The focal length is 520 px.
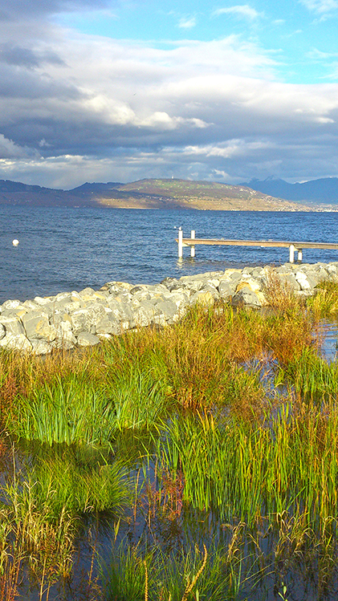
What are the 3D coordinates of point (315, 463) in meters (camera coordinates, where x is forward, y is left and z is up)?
(3.32, -0.94, -1.05)

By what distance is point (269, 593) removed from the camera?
8.52ft

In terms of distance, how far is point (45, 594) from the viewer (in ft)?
8.55

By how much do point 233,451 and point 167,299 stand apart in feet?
22.7

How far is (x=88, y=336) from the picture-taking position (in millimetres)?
7868

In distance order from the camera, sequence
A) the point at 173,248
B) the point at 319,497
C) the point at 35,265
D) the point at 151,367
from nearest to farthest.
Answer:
1. the point at 319,497
2. the point at 151,367
3. the point at 35,265
4. the point at 173,248

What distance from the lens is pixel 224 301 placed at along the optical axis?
10.2 meters

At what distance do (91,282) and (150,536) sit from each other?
1657 centimetres

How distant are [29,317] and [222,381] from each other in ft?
13.1

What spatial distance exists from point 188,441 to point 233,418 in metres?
0.57

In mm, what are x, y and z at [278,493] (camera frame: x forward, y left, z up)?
(3263, -689, -1222)

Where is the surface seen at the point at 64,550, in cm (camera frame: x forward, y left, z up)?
(279, 56, -135)

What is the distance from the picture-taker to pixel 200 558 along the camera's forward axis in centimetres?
276

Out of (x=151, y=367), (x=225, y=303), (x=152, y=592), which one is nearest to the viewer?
(x=152, y=592)

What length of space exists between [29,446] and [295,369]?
3004 millimetres

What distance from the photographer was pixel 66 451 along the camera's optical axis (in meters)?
4.17

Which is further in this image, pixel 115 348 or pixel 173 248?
pixel 173 248

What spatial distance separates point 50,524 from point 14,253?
1041 inches

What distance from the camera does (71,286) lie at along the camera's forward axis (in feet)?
59.5

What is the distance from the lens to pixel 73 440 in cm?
428

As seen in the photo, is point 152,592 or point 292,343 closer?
point 152,592

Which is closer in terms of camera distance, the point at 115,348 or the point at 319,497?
the point at 319,497

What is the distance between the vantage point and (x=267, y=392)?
5.24 m
